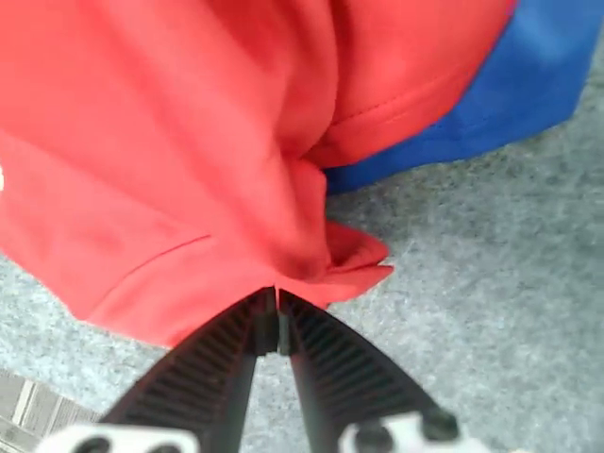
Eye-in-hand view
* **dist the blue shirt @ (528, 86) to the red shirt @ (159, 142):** 4in
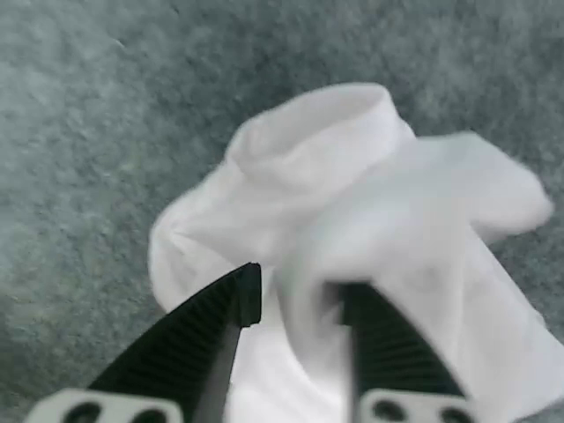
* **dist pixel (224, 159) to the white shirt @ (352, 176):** 2in
